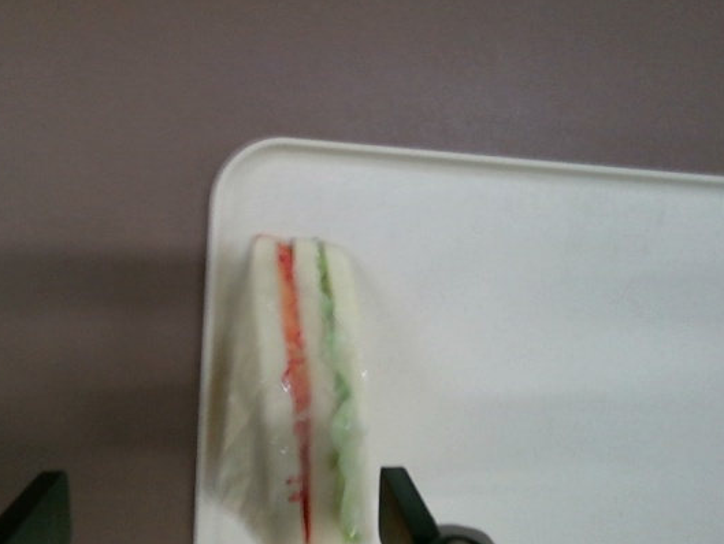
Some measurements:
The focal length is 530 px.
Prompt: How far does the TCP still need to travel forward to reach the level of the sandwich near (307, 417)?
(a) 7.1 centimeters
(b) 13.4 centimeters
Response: a

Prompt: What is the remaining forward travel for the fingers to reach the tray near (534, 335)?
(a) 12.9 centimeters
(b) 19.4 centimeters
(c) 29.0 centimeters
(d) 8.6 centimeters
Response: a

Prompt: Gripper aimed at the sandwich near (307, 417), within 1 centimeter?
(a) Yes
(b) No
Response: b

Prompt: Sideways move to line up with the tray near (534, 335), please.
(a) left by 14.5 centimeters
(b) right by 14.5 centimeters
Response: b

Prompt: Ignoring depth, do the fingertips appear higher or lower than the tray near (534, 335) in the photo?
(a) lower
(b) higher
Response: a

